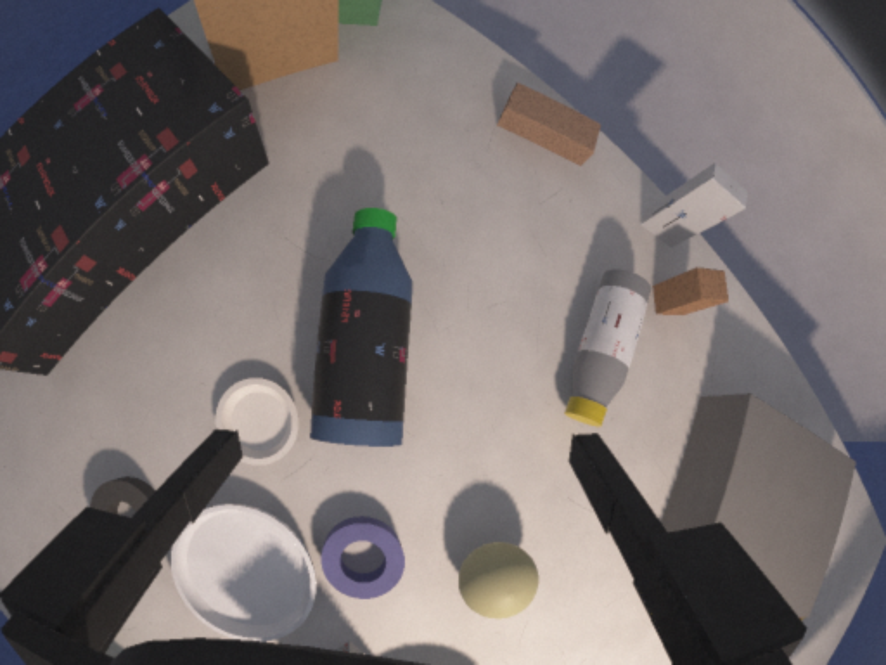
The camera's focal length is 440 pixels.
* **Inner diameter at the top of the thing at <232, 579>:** 10.1 cm
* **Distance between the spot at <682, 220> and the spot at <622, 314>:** 11.5 cm
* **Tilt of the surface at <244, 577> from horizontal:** 0°
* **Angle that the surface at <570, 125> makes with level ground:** 0°
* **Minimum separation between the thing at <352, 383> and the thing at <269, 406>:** 1.5 cm
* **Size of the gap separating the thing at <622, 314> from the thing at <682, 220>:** 7.3 cm
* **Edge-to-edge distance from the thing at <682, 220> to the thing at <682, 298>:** 4.0 cm
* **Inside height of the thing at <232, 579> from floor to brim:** 1.4 cm
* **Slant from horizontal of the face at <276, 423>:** 0°
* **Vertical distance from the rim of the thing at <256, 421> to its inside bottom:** 0.9 cm
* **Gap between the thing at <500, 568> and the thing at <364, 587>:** 3.8 cm
